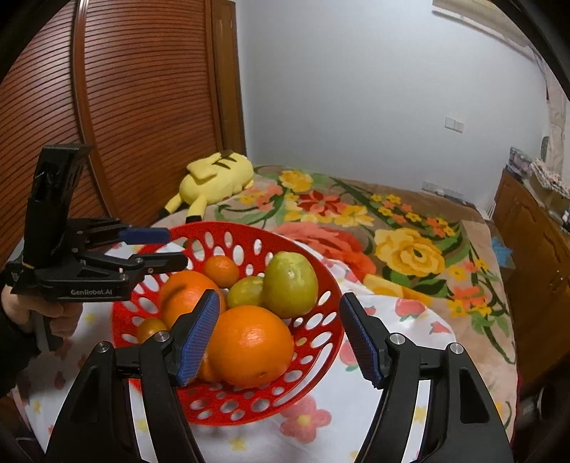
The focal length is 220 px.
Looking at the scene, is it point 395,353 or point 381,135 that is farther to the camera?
point 381,135

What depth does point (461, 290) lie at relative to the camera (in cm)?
55.5

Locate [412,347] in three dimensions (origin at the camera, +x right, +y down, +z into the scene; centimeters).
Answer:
(5.2, 4.3, 6.6)

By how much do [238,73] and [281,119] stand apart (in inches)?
25.82

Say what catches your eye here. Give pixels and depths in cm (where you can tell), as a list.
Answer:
- red perforated basket (331,320)
- slatted wooden wardrobe (142,106): 63.9 cm
- yellow plush toy (217,175): 94.0 cm

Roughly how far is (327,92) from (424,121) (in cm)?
84.4

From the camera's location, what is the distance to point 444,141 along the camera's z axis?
1283 millimetres

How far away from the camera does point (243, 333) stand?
162mm

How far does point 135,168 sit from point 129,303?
2.449ft

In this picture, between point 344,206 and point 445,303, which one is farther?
point 344,206

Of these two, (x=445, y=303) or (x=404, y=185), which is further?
(x=404, y=185)

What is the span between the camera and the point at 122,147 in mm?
629

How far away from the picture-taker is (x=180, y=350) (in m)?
0.066

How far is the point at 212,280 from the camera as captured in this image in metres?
0.251

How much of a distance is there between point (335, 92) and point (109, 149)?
65.53 inches

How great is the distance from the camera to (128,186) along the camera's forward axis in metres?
0.712

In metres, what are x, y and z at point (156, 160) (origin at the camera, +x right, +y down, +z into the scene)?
(-0.530, -0.325, 0.802)

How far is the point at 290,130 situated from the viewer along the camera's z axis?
1904mm
